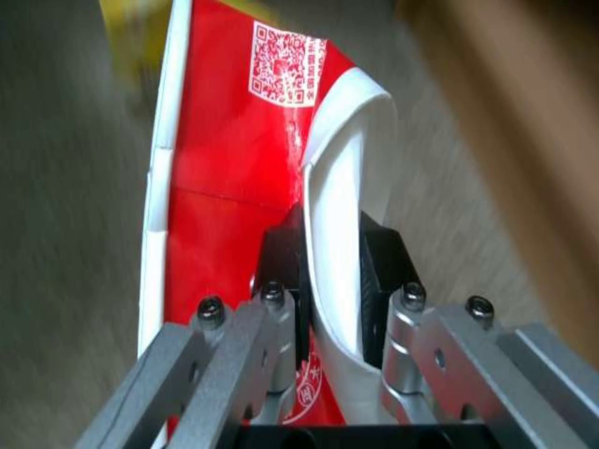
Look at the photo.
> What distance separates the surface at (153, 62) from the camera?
Around 310 mm.
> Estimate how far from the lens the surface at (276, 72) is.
I'd say 139 mm.
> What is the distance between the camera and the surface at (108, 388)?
Roughly 214 mm from the viewpoint.
